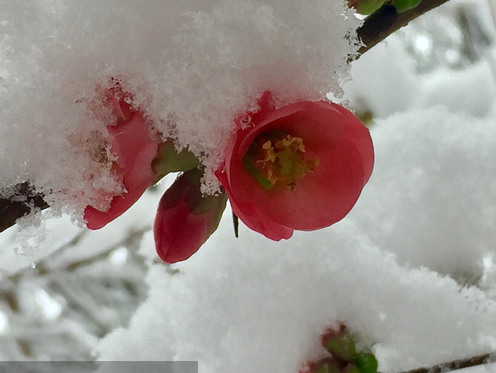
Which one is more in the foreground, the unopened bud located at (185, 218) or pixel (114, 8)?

pixel (114, 8)

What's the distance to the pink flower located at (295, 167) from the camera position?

14.2 centimetres

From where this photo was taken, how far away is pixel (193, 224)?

15.4 centimetres

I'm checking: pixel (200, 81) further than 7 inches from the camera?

no

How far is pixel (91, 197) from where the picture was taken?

13.4 centimetres

